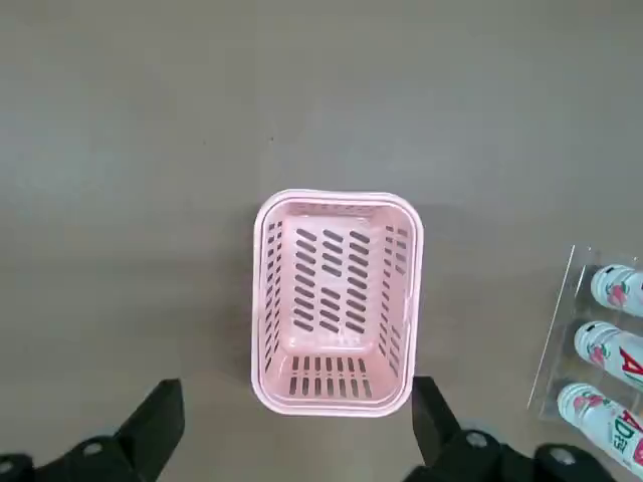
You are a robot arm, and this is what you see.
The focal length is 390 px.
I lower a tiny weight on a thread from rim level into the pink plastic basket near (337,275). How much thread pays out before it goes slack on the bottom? Approximately 152 millimeters
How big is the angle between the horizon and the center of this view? Approximately 84 degrees
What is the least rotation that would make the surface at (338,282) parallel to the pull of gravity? Approximately 89 degrees
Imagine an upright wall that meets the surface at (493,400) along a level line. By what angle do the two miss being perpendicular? Approximately 0 degrees
